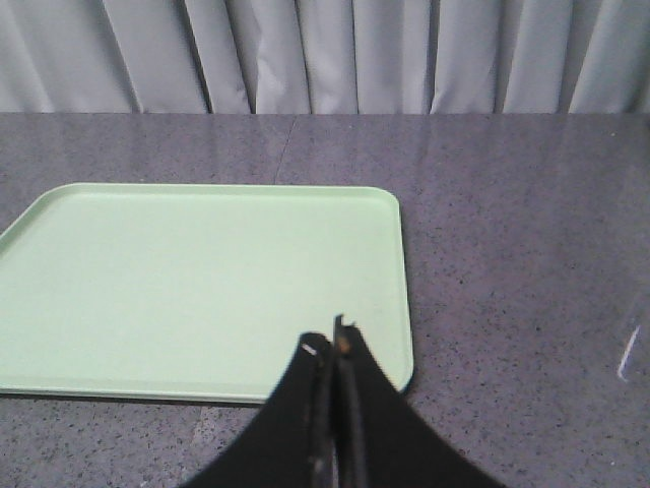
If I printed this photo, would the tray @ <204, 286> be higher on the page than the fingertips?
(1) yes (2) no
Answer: 1
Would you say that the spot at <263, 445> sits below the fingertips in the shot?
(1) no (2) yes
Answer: 2
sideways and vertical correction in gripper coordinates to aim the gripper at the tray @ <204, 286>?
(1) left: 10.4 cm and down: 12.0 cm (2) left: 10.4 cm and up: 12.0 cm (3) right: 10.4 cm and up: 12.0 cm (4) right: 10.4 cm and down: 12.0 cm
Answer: 1
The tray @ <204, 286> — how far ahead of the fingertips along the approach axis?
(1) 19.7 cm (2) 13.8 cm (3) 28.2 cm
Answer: 3
